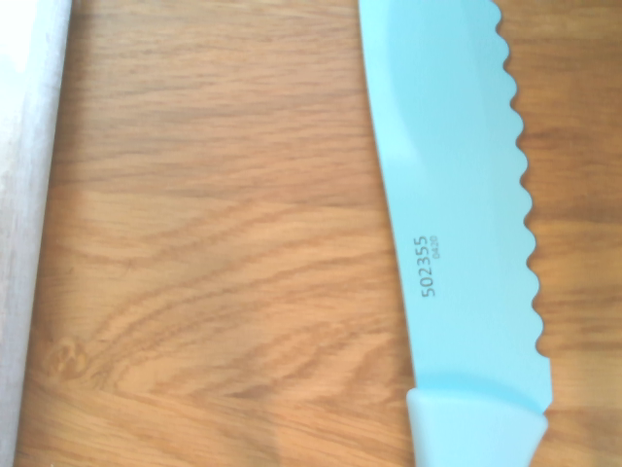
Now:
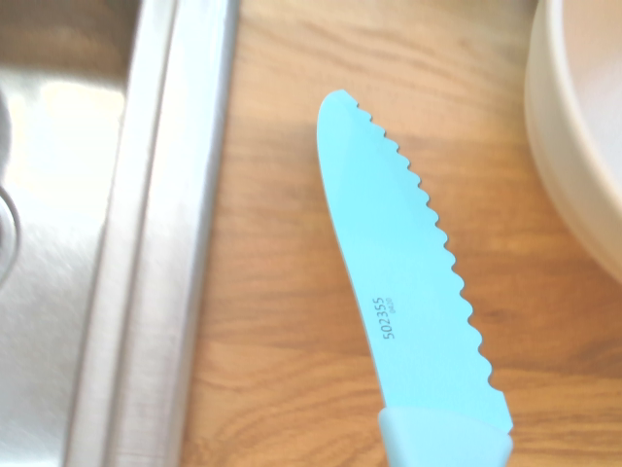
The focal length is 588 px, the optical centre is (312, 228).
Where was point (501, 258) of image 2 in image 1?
[554, 47]
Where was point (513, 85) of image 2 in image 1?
out of view
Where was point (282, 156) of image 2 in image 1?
out of view
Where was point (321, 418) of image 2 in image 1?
[264, 304]
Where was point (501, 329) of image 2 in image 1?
[554, 160]
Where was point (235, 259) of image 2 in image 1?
[120, 58]
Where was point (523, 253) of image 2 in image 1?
[590, 39]
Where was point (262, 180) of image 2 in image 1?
out of view
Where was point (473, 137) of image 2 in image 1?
out of view
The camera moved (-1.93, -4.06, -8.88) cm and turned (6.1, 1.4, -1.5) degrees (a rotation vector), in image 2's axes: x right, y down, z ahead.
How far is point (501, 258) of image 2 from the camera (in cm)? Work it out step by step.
Match in image 1: (554, 47)
Lens distortion: small
Corrected for the turn = (554, 47) rotated by (-6.1, -1.4, 1.5) degrees = (535, 121)
Disparity in y = 121 − 258 = -137 px
Pixels from centre = 121 − 228 = -107 px
Depth = (focal length × move down − pixels from centre × move ahead) ÷ disparity = (588 × (-4.06) − (-107) × (-8.88)) ÷ (-137) = (-2387.28 − 950.16) ÷ (-137) = -3337.44 ÷ (-137) = 24.4 cm
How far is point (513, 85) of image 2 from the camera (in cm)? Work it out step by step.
Match in image 1: out of view, so can't triangulate
Depth ≈ 26.1 cm
